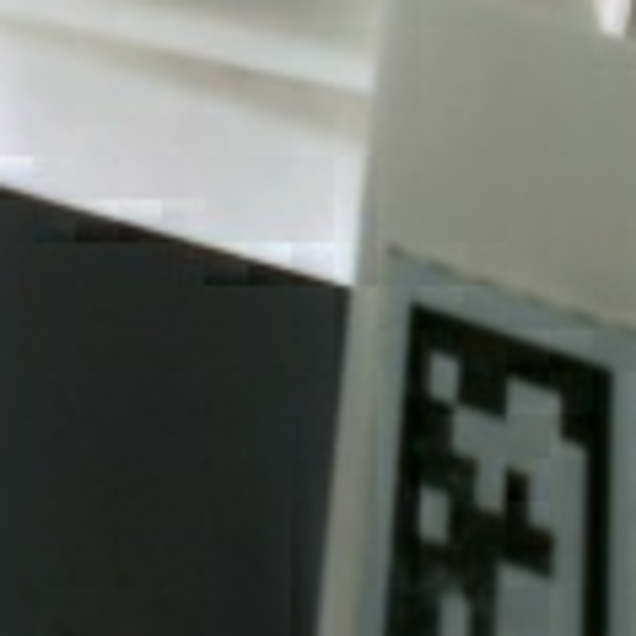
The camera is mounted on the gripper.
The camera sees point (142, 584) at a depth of 27.2 cm.
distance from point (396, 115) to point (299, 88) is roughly 4.1 cm
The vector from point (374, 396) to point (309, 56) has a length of 5.1 cm.
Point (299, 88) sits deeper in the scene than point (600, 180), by 4.0 cm.
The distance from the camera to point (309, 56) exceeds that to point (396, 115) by 3.6 cm.
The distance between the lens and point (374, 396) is 8.4 cm.
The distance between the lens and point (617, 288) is 8.7 cm.
